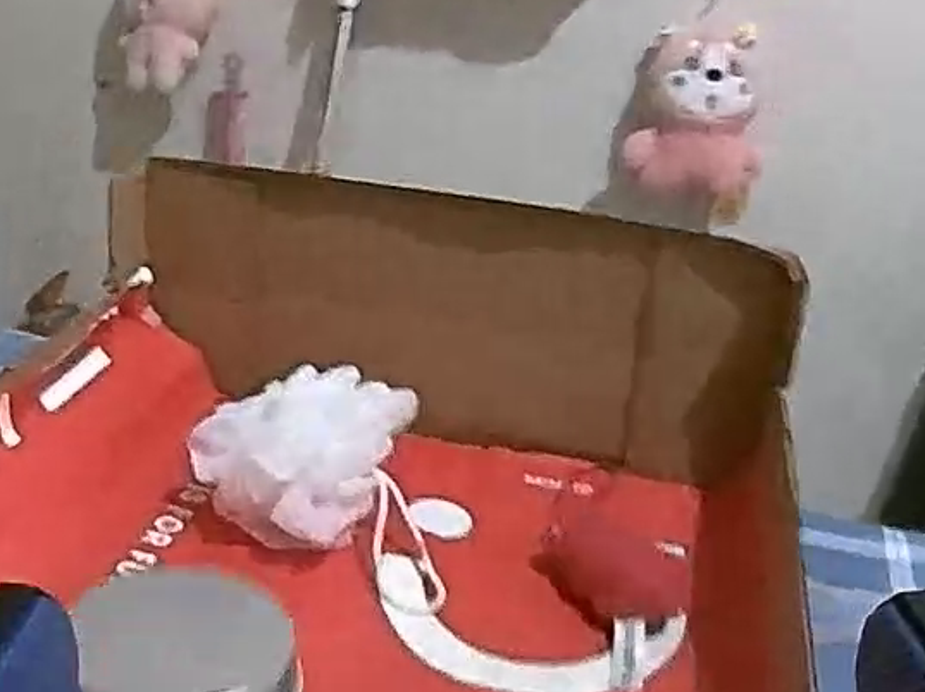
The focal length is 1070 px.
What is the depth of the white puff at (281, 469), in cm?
48.6
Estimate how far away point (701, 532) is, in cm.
51.9
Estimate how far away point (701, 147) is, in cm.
132.1
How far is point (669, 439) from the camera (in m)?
0.557
